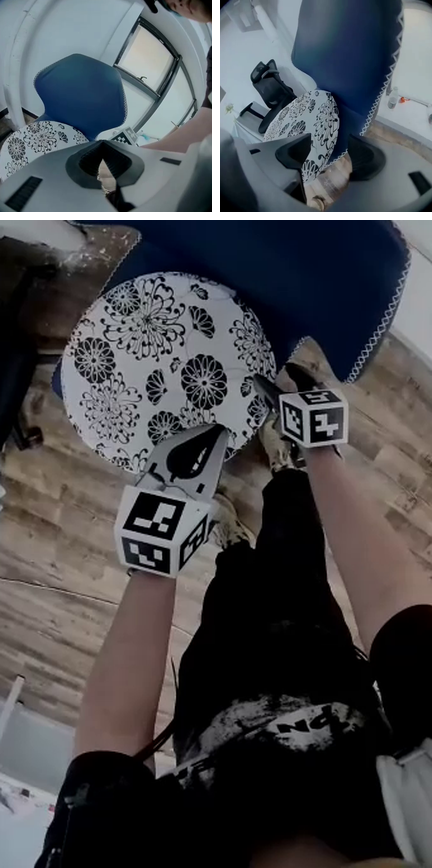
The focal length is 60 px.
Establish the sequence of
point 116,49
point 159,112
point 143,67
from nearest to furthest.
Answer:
point 116,49 < point 143,67 < point 159,112

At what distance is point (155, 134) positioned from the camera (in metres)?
1.39

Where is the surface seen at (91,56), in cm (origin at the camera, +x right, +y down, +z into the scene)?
(-9.9, -35.8, 39.6)

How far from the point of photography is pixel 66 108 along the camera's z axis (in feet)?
0.98

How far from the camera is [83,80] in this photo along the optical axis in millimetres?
272

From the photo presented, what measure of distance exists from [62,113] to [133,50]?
40.02 inches

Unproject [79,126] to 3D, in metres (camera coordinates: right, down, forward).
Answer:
(-0.151, 0.116, 0.333)

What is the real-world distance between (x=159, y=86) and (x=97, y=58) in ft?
3.46

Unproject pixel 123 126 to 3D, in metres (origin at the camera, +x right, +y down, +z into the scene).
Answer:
(0.336, 0.380, 1.178)

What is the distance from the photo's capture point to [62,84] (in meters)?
0.26

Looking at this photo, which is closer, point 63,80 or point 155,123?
point 63,80

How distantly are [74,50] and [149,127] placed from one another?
1.67 m

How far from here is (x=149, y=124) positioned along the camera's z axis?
1.16 meters

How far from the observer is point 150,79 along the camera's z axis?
847mm

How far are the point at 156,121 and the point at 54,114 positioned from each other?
1606mm

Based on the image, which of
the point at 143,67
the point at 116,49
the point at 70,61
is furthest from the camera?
the point at 143,67

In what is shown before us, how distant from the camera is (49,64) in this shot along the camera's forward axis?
14.63 inches

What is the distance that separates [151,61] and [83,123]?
1.13 metres

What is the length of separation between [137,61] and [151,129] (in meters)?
1.36

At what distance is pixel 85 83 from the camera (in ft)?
0.91

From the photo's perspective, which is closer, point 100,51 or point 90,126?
point 90,126

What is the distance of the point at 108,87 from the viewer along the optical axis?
0.947 feet

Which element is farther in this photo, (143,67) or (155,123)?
(155,123)
